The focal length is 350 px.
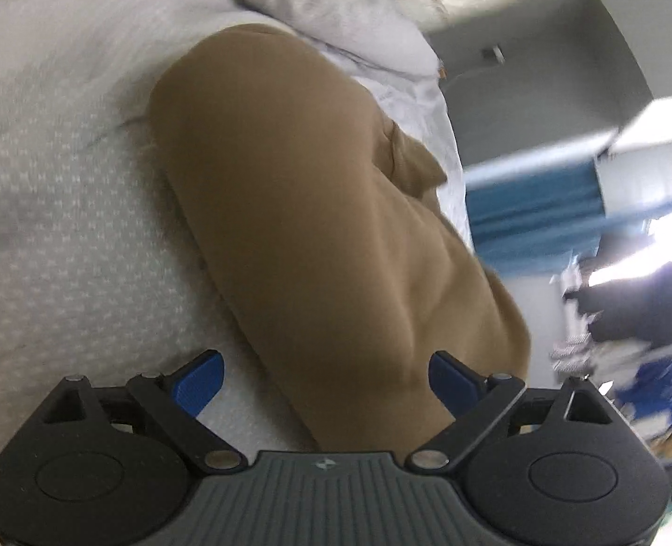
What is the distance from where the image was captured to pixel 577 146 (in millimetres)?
1214

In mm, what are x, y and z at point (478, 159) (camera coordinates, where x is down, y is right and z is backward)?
(-462, 578, -1294)

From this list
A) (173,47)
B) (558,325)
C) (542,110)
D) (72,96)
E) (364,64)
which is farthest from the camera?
(558,325)

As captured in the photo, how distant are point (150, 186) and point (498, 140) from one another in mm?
1419

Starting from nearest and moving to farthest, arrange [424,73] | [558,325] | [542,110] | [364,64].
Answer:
1. [364,64]
2. [424,73]
3. [542,110]
4. [558,325]

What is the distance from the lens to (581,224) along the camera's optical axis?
172.4cm

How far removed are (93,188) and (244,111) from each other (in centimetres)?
6.5

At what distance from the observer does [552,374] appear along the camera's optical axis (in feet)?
6.665

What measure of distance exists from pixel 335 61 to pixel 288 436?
1.241 ft

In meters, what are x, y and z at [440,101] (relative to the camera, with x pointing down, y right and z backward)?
(-0.386, 0.236, -0.701)

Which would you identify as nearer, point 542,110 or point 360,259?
point 360,259

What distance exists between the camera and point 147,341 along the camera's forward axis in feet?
0.392

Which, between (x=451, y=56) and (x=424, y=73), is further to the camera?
(x=451, y=56)

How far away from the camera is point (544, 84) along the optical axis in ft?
3.559

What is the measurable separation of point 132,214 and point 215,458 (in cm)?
10.3

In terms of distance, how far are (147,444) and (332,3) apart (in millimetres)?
352

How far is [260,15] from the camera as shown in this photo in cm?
23.0

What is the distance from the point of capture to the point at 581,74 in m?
0.986

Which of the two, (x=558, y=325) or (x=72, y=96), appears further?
(x=558, y=325)

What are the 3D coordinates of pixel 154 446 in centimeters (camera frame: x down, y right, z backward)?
(3.6, -3.7, -5.9)

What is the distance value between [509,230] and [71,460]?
2.233 m

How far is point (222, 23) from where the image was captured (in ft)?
0.617

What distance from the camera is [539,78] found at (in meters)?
1.087
